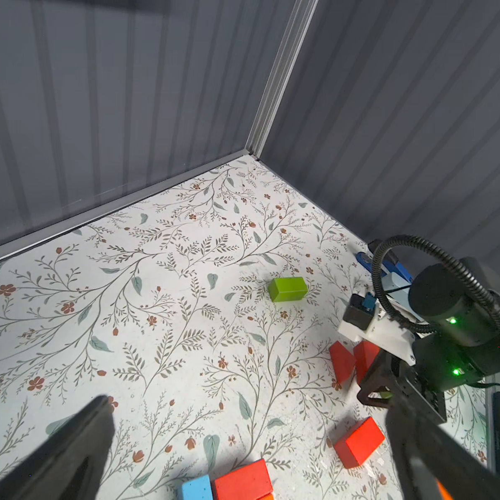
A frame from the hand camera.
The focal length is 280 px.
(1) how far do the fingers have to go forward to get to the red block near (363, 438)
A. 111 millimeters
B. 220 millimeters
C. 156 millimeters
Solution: C
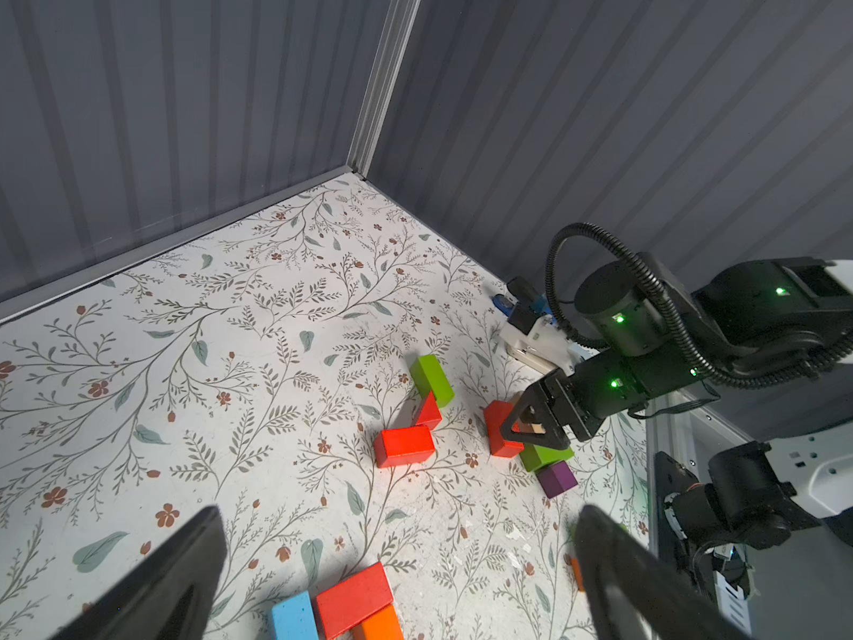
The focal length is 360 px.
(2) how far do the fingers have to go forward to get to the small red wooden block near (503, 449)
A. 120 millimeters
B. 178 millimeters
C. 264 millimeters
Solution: C
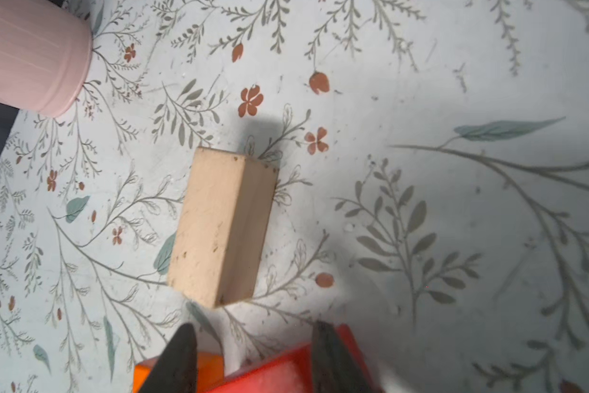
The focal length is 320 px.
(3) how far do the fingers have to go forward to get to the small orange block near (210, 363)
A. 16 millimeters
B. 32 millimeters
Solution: B
